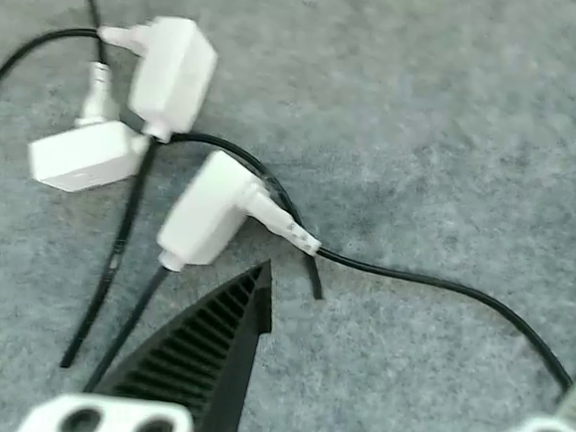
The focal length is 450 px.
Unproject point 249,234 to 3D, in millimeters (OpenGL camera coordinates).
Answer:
(-18, -9, -212)

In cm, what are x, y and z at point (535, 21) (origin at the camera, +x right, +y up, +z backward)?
(10.6, 8.3, -19.0)

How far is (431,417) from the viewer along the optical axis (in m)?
0.18

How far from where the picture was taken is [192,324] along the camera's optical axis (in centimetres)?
10.3

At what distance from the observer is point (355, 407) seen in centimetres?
18.7

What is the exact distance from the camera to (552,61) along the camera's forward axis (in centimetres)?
18.6

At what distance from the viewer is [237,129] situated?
0.22 meters

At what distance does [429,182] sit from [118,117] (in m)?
0.15

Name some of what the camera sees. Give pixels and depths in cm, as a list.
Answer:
- white block (84, 160): 21.1 cm
- white adapter (173, 70): 20.4 cm

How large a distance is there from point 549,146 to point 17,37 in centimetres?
29.4

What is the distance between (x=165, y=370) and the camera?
0.292ft

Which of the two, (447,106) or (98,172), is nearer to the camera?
(447,106)

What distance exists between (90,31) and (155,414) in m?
0.24

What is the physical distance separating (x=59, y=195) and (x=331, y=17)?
17.0 centimetres

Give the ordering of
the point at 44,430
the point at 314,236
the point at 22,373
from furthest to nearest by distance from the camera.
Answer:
the point at 22,373
the point at 314,236
the point at 44,430

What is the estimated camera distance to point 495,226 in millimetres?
183

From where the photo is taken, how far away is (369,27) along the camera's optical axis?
0.21m

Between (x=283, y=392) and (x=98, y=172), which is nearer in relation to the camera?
(x=283, y=392)
